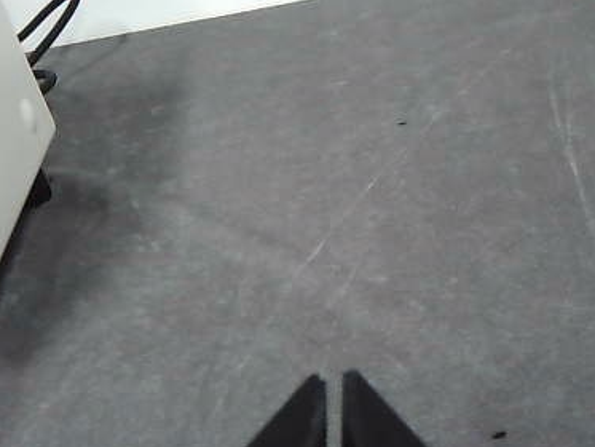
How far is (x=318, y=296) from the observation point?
0.33 m

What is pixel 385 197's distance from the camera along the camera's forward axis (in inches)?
14.98

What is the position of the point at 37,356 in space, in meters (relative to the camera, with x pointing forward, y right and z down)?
(0.328, -0.116, 0.060)

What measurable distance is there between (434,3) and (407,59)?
0.12 m

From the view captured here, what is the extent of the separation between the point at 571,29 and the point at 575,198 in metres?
0.22

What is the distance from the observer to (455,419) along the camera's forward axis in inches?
10.00

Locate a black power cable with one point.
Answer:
(59, 24)

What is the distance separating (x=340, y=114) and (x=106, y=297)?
201mm

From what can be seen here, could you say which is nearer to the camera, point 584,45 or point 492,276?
point 492,276

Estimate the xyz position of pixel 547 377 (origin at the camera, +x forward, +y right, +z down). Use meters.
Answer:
(0.260, 0.092, 0.057)

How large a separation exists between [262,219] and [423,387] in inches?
5.85

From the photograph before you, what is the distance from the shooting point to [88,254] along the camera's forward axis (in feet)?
1.28

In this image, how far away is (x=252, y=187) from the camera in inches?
16.34

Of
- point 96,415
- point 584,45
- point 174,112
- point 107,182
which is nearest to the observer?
point 96,415

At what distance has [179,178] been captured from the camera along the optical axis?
441 millimetres

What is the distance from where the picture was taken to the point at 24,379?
0.32 meters

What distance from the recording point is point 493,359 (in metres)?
0.27

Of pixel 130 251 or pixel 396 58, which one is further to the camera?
pixel 396 58
